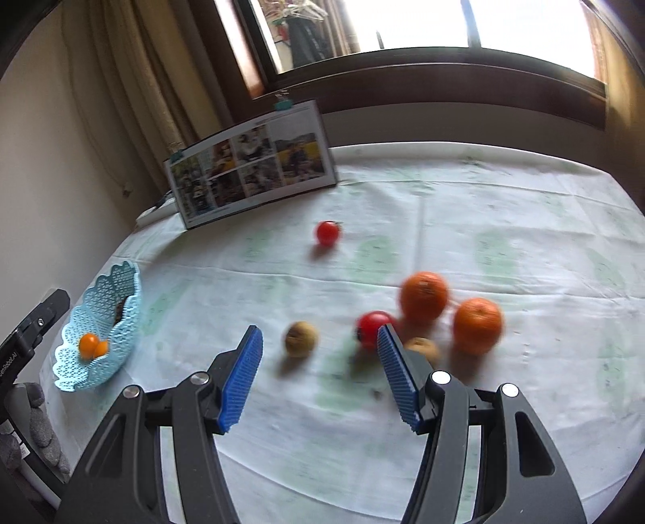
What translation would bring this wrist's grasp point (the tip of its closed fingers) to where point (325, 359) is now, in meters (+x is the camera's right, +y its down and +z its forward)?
(0.002, 0.033, 0.046)

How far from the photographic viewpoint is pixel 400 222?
263 mm

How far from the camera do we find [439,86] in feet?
1.546

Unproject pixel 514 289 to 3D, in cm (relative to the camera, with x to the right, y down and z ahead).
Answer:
(16.4, 2.0, 16.3)

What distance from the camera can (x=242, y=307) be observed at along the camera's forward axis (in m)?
0.236

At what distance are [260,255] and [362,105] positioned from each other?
1.885 feet

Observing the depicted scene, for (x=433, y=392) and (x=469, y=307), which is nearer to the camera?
(x=433, y=392)

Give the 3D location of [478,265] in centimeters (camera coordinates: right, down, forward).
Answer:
(14.3, -0.1, 19.2)

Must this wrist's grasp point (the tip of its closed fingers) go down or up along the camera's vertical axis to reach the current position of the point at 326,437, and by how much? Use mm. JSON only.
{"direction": "down", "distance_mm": 74}

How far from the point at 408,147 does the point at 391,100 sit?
320 millimetres

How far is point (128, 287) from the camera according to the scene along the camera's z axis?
290 mm

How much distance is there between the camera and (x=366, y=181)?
352 mm

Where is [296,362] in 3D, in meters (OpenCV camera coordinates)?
(-0.019, 0.074, 0.179)

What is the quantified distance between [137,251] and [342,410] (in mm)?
534

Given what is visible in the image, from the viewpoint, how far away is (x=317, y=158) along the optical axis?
354 mm

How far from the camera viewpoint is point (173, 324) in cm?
24.5

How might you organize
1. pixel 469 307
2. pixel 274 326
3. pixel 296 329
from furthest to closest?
pixel 274 326, pixel 296 329, pixel 469 307

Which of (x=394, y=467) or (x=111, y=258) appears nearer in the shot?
(x=394, y=467)

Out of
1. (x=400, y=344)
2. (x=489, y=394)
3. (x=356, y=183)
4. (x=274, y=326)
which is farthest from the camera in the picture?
(x=356, y=183)

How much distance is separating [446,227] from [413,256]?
0.058 metres

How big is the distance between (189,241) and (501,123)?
2.602 feet

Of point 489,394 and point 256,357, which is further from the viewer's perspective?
point 256,357

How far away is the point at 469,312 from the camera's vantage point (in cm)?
13.6

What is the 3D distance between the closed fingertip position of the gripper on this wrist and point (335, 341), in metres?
0.060

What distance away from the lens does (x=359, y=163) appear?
39.9cm

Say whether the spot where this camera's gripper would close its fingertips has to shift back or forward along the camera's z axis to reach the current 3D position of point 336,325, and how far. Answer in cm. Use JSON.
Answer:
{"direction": "forward", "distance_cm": 6.6}

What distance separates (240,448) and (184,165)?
1.400 feet
